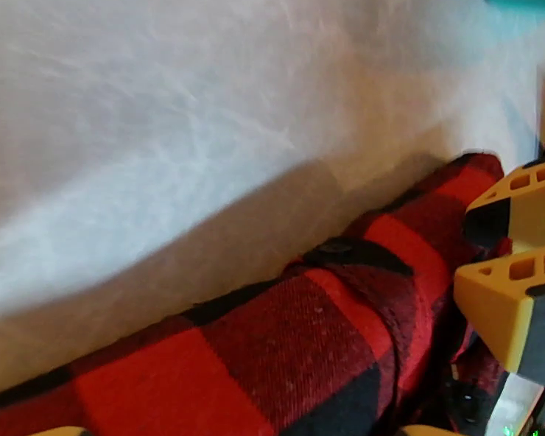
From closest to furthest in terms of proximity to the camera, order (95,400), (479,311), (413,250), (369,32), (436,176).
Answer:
(95,400) < (479,311) < (413,250) < (369,32) < (436,176)

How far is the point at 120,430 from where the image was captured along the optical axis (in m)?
0.111

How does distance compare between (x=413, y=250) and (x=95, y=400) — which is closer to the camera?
(x=95, y=400)

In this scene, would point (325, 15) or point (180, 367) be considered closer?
point (180, 367)

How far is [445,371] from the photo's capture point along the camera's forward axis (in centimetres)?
16.8

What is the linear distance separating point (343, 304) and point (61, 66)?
0.367 ft

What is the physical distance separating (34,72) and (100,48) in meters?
0.022

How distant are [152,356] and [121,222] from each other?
41 mm

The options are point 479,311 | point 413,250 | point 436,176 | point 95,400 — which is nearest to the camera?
point 95,400

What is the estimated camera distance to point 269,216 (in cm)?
18.3

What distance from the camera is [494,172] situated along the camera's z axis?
0.825 feet

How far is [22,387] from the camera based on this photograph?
122 mm

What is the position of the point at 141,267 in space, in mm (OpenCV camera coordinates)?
(-40, 16, 150)

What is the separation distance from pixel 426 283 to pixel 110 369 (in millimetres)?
112

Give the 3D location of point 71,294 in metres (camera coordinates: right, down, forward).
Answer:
(-0.058, 0.023, 0.135)

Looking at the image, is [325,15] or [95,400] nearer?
[95,400]

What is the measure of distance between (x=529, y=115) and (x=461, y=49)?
12.4 centimetres

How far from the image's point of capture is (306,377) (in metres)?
0.137

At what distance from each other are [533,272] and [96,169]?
14.3 cm

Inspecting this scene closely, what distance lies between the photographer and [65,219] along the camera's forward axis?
0.132 metres

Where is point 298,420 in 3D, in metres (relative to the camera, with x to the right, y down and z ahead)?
(0.008, 0.057, 0.130)

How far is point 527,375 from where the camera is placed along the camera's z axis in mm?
151

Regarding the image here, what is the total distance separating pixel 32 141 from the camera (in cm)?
12.4
